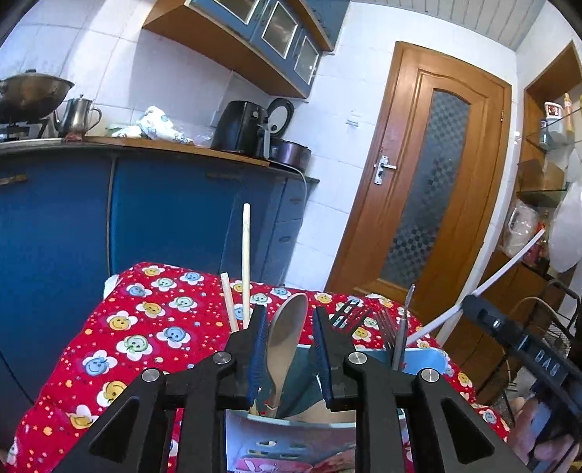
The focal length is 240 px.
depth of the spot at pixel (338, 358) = 7.8 centimetres.
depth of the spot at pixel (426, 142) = 118.2 centimetres.
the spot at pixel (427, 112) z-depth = 113.6 centimetres.
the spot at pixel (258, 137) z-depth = 107.5 centimetres.
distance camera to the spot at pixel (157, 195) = 53.2 centimetres.
